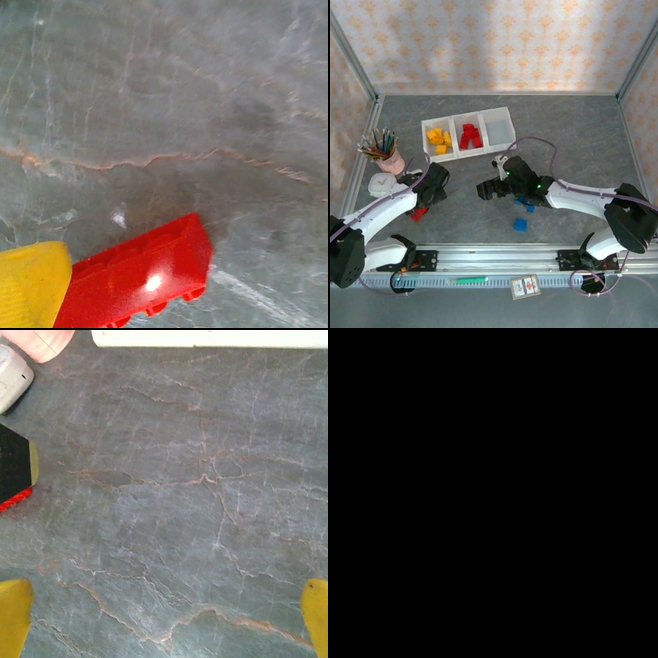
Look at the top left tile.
Q1. Sideways move to line up with the red lego at [138, 278], please. A rough figure will do. Tell me briefly.
A1. Around 3 cm left.

